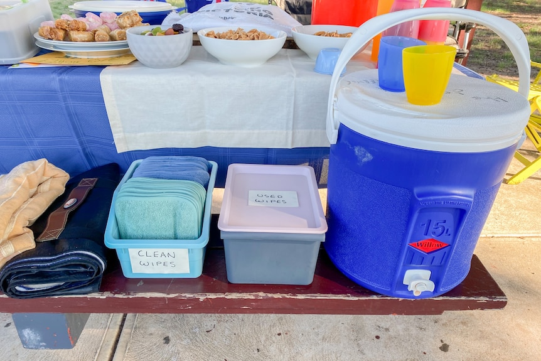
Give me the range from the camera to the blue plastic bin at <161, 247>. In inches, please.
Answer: 33.4
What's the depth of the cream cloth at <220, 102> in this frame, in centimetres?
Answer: 99.4
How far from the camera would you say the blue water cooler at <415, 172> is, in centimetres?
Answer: 73.2
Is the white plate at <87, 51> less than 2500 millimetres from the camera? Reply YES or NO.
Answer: YES
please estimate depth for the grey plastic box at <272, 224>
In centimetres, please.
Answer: 85.4
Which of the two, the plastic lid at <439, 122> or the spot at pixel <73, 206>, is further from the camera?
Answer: spot at pixel <73, 206>
